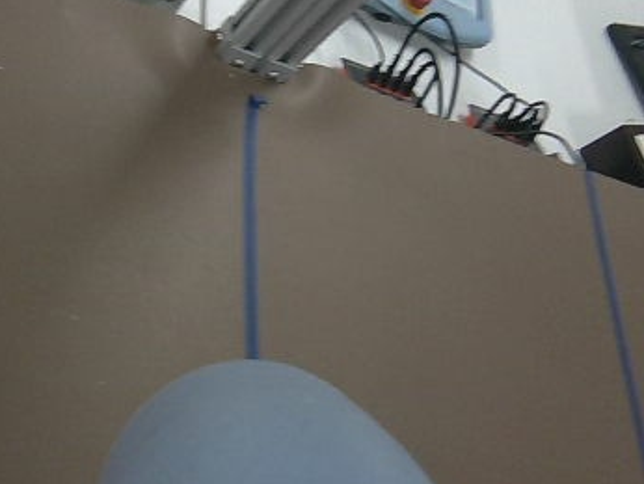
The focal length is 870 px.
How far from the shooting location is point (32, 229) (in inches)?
21.57

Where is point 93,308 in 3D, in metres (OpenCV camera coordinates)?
(-0.148, 0.043, 0.555)

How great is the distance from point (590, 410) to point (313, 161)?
340mm

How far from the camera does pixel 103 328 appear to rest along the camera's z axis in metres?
0.553

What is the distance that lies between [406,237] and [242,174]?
0.164 m

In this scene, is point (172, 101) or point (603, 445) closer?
point (172, 101)

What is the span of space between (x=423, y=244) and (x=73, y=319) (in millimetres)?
332

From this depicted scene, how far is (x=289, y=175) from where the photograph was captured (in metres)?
0.699

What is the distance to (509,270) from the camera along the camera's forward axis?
32.14 inches

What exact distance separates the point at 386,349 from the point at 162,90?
0.266 meters

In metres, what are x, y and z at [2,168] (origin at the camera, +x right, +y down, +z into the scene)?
(-0.210, -0.048, 0.551)

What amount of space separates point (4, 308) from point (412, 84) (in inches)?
22.39

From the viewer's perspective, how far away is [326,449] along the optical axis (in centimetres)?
18.2

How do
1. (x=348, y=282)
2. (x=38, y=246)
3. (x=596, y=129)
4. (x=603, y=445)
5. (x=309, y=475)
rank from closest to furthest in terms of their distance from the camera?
(x=309, y=475) → (x=38, y=246) → (x=348, y=282) → (x=603, y=445) → (x=596, y=129)

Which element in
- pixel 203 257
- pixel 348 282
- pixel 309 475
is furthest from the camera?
pixel 348 282

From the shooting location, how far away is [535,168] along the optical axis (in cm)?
90.2

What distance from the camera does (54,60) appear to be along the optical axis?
1.985 feet

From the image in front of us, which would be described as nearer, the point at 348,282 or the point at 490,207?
the point at 348,282

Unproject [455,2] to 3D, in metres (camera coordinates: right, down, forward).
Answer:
(0.165, -0.299, 1.095)

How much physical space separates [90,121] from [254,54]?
0.496 feet

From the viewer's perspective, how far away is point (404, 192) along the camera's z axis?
77.3 centimetres

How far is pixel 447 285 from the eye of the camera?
0.760m

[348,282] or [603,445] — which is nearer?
[348,282]
